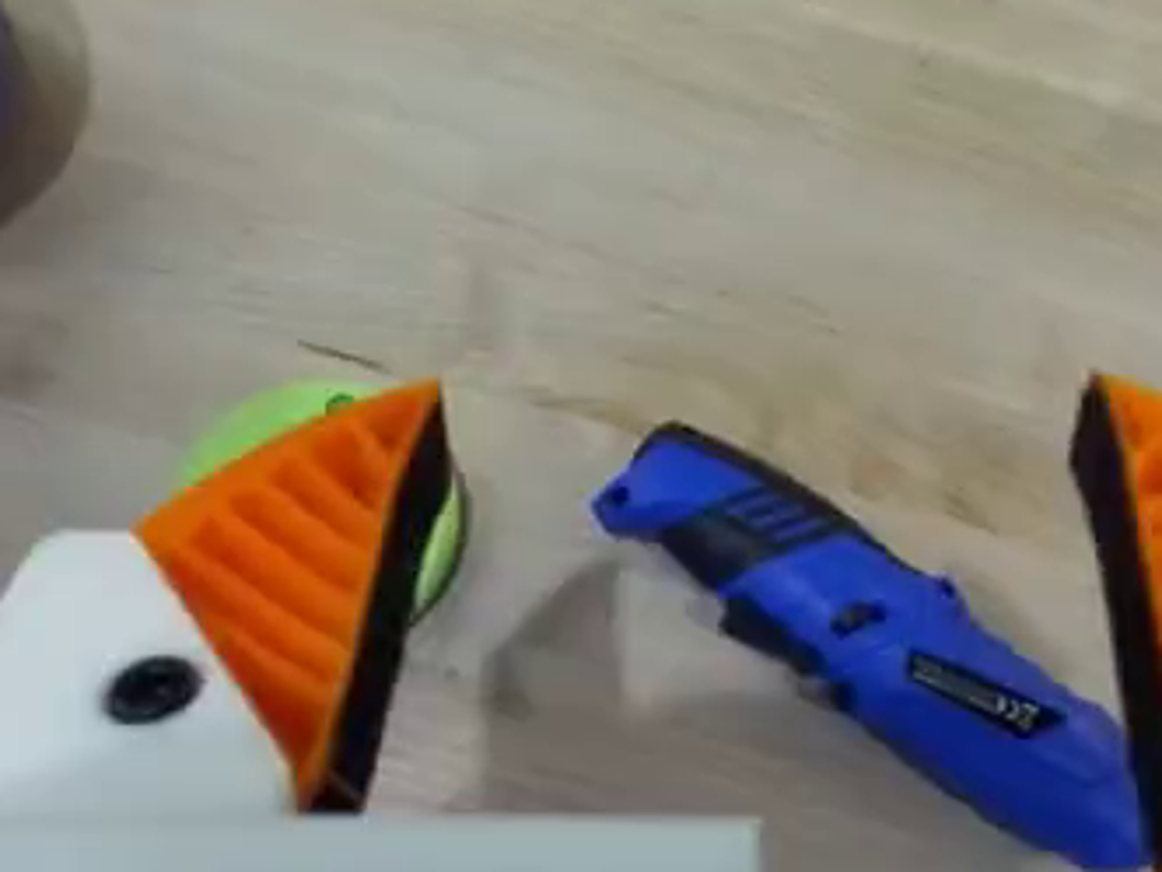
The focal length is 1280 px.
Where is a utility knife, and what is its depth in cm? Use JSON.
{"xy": [876, 642], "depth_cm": 36.4}
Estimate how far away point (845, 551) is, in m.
0.381
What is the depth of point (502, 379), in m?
0.449
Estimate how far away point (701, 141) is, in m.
0.488
